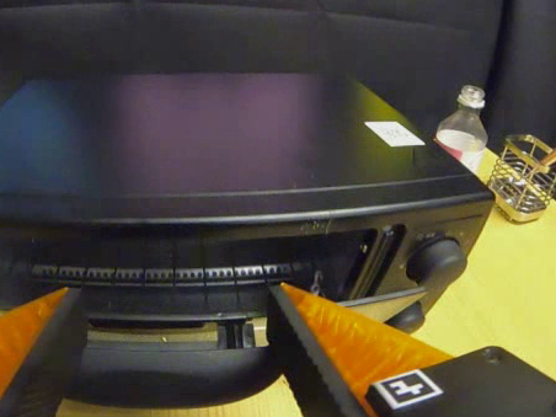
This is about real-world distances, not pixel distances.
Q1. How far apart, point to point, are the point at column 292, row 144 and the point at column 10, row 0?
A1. 53.7 centimeters.

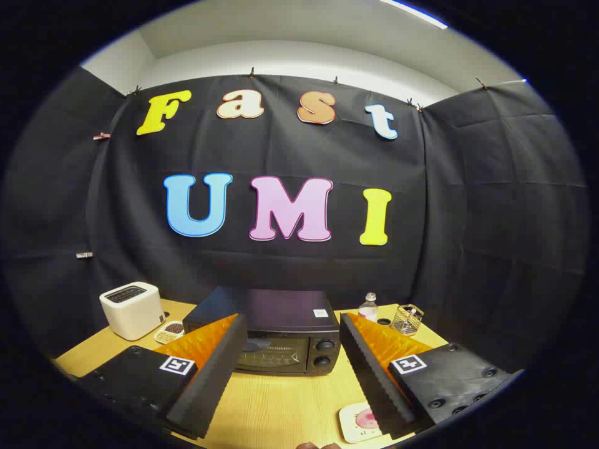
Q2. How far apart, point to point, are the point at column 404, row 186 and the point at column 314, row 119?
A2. 61.9 centimeters.

